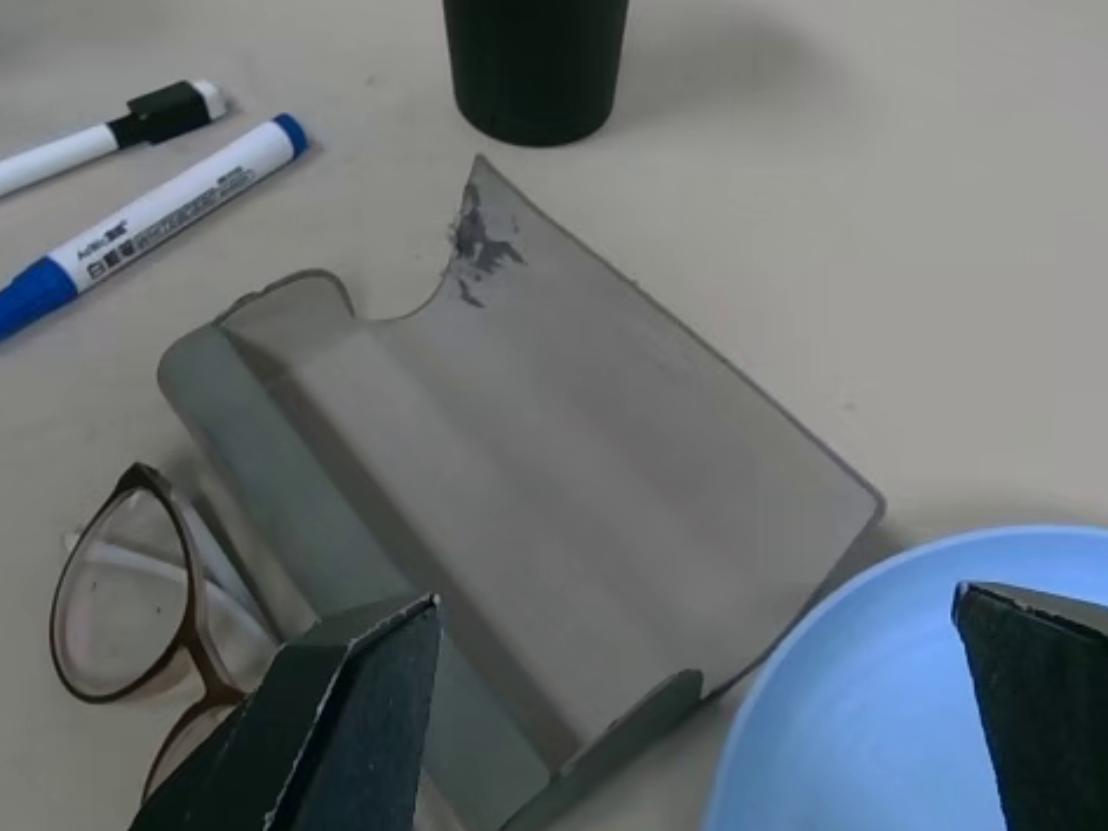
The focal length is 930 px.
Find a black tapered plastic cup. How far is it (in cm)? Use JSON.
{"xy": [534, 26], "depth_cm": 26.7}
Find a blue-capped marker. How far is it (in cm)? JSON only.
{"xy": [137, 231], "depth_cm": 27.4}
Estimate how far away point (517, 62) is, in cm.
27.9
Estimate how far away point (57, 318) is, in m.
0.267
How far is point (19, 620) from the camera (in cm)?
21.8
